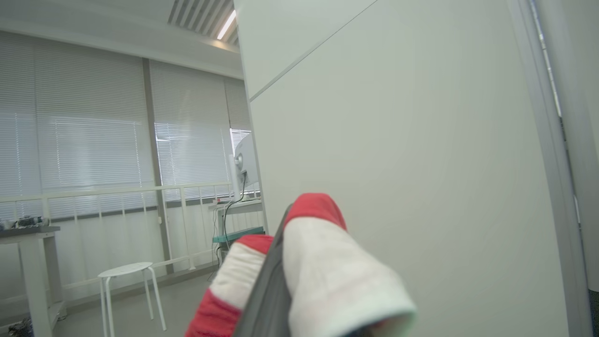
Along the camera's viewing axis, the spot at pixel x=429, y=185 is 56 cm out.
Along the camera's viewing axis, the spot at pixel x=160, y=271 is 244 cm out.
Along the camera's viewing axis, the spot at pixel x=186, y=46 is 267 cm out.
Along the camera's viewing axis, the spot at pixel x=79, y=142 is 217 cm out.
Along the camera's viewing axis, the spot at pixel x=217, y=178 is 291 cm out.
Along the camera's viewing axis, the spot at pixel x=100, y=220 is 220 cm out.
